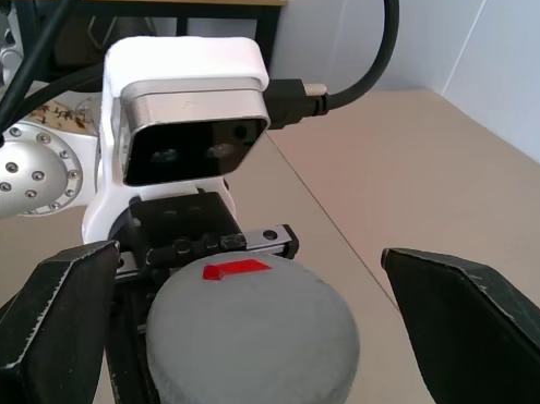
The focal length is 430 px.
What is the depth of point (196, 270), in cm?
11.2
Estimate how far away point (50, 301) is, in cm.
6.7
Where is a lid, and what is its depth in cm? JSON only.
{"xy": [252, 333], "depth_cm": 9.3}
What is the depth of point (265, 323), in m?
0.095
